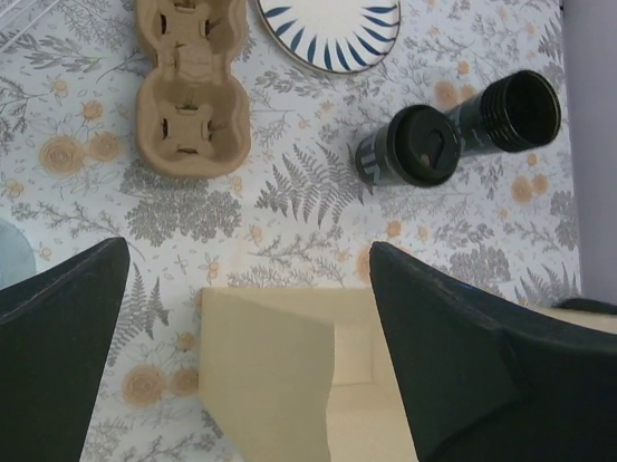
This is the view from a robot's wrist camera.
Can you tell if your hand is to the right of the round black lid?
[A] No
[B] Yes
[A]
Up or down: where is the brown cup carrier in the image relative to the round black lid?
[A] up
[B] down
[A]
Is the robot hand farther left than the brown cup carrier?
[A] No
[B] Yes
[A]
